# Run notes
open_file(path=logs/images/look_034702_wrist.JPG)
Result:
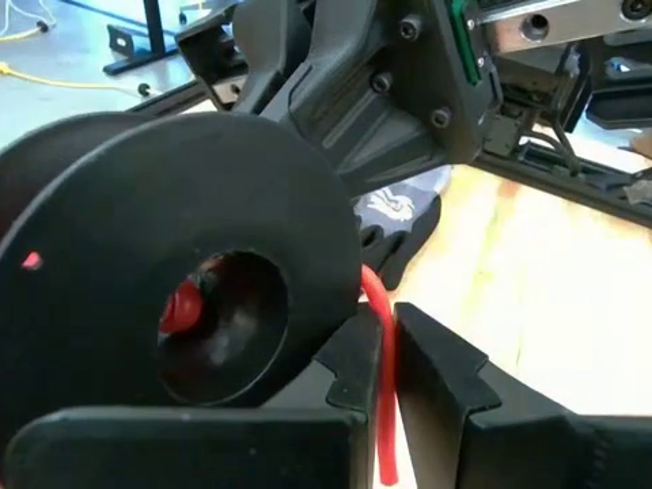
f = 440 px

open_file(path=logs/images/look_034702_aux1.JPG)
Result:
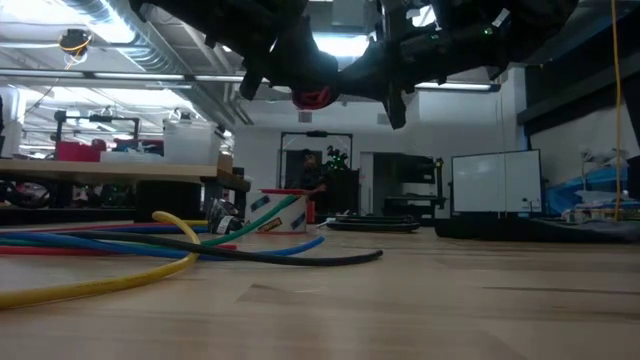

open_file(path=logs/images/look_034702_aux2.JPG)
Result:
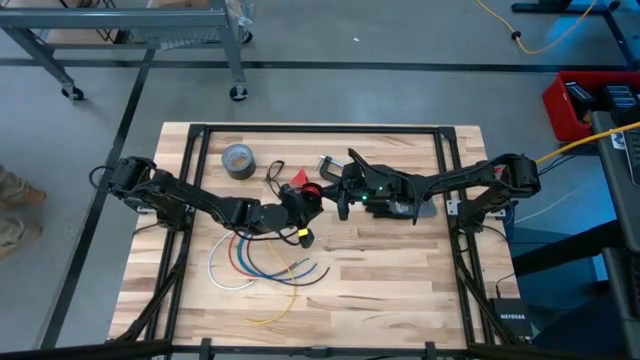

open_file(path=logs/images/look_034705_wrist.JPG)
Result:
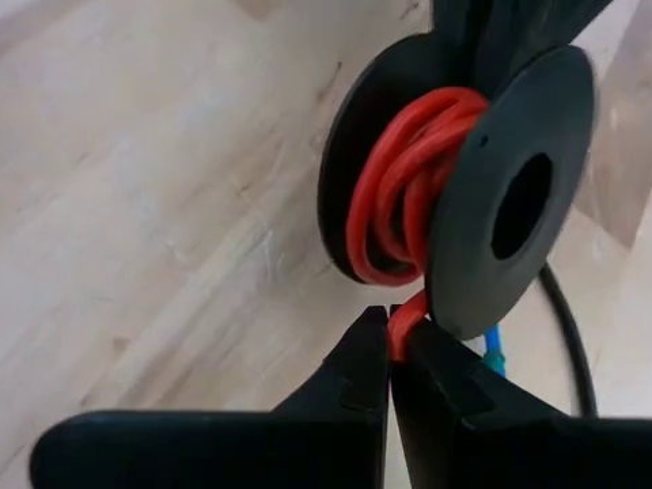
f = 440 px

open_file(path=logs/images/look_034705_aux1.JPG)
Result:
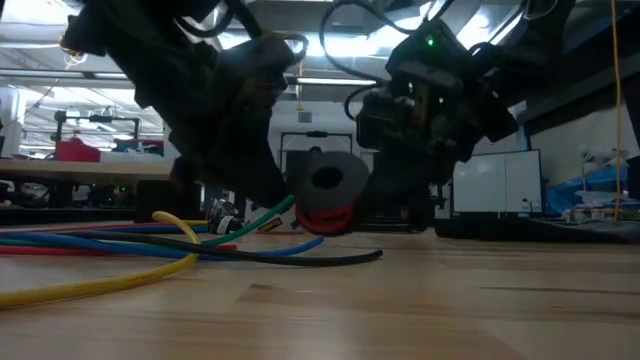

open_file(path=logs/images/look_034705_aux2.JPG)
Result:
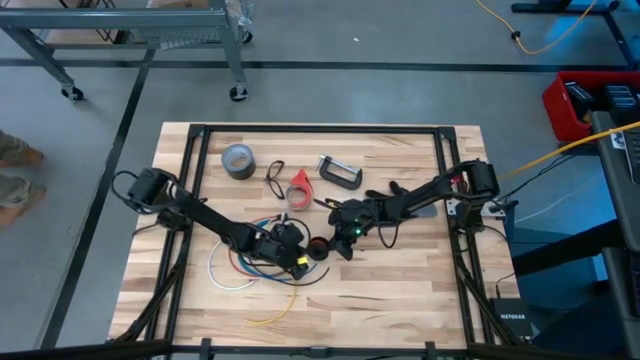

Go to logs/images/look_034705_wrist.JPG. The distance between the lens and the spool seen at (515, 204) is 11 cm.
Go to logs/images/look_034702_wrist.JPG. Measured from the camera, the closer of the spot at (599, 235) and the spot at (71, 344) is the spot at (71, 344).
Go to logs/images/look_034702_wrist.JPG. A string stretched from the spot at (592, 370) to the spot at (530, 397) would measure 31 cm.
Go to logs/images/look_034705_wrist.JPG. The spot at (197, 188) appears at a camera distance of 14 cm.
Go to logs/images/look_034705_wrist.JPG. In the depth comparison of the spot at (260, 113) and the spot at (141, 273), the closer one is the spot at (141, 273).
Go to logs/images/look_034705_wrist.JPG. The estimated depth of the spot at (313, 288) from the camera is 14 cm.
